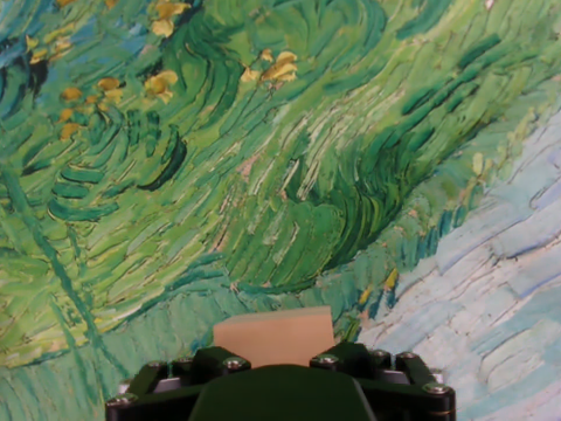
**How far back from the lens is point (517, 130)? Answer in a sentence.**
Seen from the camera, point (517, 130) lies at a depth of 32.2 cm.

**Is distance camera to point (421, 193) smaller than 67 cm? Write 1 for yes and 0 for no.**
1

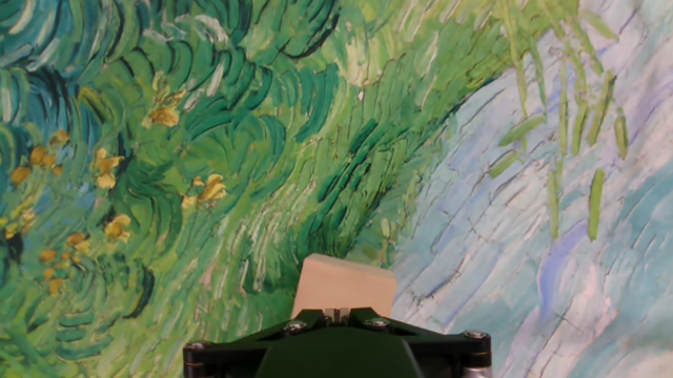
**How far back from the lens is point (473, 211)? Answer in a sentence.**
Seen from the camera, point (473, 211) lies at a depth of 35.6 cm.

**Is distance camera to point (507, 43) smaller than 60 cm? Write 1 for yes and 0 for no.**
1

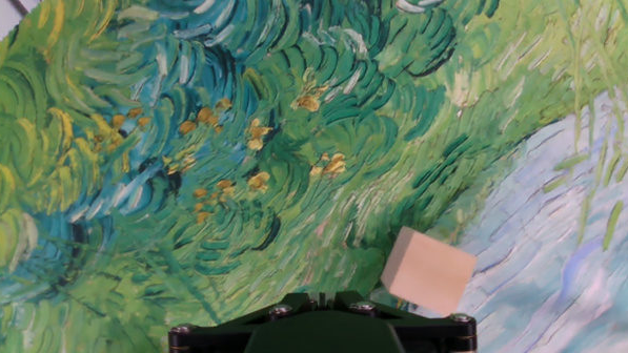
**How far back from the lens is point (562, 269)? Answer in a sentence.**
Seen from the camera, point (562, 269) lies at a depth of 47.5 cm.

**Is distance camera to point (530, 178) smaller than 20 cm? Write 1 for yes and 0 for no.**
0

